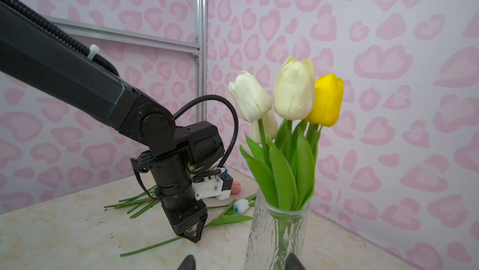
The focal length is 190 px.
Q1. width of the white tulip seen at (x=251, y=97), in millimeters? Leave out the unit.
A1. 27

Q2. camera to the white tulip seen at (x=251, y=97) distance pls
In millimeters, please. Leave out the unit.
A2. 176

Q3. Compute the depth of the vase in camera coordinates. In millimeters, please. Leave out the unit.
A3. 216

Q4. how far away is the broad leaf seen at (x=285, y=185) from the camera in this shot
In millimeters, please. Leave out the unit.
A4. 195

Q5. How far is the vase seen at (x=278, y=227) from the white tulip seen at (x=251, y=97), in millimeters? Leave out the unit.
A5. 136

